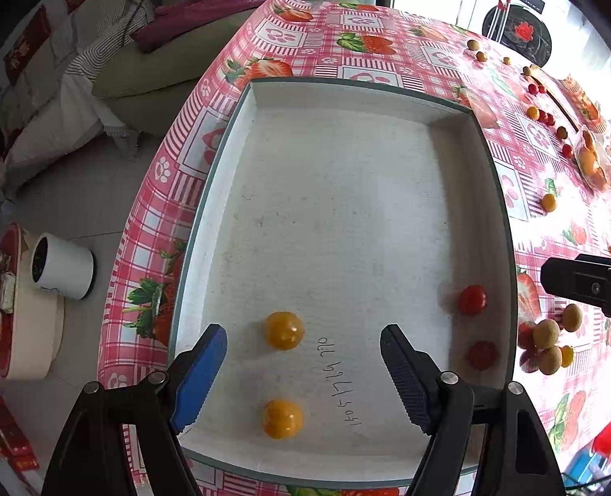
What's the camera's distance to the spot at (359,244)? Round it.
16 centimeters
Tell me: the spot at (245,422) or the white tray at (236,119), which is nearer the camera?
The spot at (245,422)
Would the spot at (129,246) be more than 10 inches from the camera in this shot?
Nope
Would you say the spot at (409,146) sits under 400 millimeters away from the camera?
Yep
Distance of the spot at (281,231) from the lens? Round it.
17 centimeters
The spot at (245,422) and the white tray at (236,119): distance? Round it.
22 centimeters
